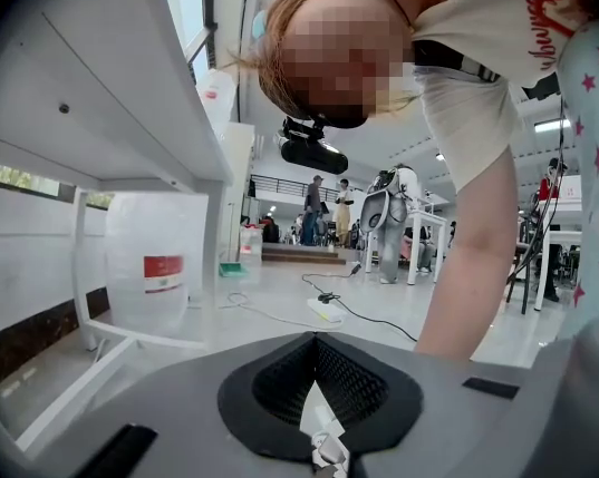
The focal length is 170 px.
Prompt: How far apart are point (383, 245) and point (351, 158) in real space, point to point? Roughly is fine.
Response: 4187 mm

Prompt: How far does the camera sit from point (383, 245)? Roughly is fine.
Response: 1563 mm

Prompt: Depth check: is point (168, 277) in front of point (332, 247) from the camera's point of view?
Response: yes

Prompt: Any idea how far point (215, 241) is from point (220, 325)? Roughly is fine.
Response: 392 mm

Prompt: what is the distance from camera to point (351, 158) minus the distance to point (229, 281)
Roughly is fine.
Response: 3600 mm

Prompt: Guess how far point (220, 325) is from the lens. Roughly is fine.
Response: 530 mm

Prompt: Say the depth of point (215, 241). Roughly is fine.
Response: 312 mm

